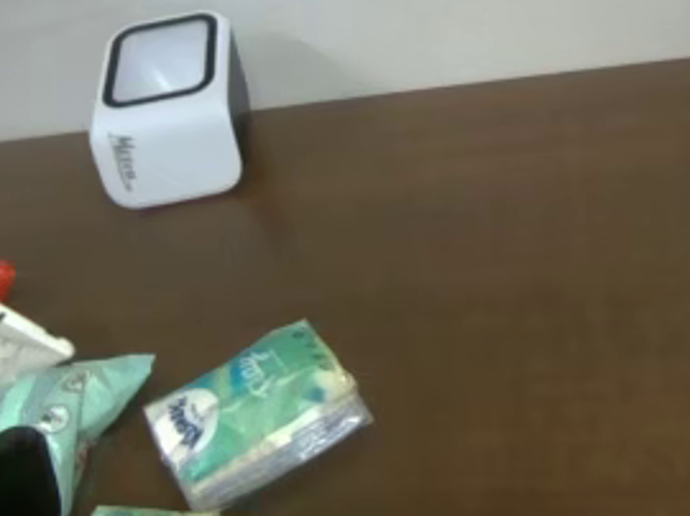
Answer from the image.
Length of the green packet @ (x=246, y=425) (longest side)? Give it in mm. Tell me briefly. 71 millimetres or so.
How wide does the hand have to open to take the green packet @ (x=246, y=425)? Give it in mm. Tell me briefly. Just about 49 millimetres.
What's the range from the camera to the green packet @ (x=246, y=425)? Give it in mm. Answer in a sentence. Its depth is about 312 millimetres.
